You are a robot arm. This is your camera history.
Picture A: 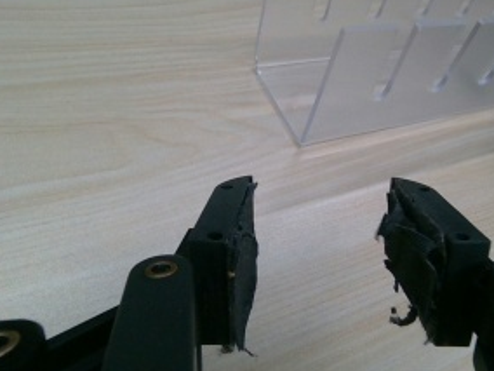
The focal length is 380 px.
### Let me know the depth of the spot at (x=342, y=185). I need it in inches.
7.3 inches

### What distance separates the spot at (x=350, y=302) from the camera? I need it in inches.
5.9 inches

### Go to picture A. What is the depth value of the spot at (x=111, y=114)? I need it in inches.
7.5 inches

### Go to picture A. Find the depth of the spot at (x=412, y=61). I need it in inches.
6.5 inches

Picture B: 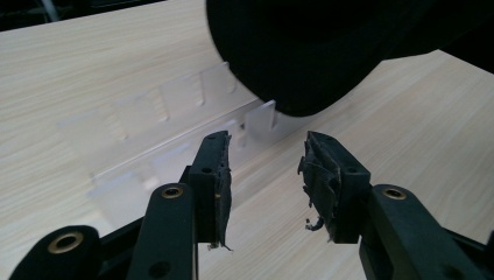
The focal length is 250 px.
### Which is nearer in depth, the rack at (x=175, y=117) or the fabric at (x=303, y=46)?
the fabric

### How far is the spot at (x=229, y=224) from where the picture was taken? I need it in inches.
8.1 inches

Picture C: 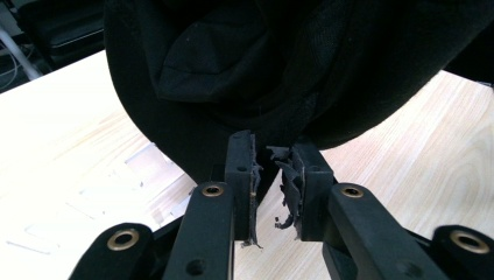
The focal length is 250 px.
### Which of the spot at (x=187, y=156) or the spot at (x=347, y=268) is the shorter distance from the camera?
the spot at (x=347, y=268)

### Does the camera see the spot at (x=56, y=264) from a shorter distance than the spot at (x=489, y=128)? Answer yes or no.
yes

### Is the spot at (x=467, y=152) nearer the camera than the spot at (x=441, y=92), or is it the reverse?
the spot at (x=467, y=152)

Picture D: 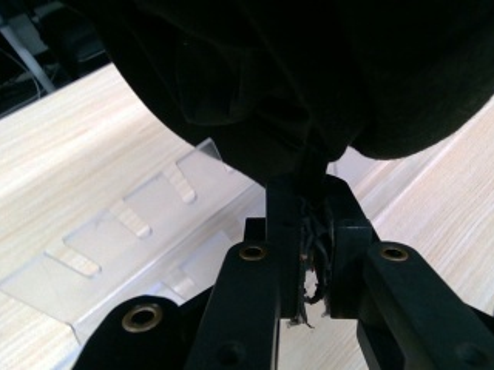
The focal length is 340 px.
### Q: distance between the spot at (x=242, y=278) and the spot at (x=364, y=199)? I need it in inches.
8.3 inches

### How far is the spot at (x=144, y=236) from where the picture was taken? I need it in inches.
9.2 inches

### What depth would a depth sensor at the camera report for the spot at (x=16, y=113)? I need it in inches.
17.2 inches

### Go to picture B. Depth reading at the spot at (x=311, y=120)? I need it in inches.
11.6 inches

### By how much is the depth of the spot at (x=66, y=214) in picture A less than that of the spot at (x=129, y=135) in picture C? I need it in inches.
6.4 inches

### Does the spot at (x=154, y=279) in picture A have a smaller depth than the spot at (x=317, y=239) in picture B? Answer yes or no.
yes

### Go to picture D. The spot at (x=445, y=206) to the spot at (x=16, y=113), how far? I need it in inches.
19.1 inches

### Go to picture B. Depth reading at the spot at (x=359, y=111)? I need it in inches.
12.3 inches

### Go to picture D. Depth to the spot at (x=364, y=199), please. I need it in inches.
10.0 inches

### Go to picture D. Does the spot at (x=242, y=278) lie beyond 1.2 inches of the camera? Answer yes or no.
yes

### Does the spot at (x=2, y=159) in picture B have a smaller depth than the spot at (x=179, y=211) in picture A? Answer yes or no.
no

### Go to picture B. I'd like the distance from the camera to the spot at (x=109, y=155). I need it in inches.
8.4 inches

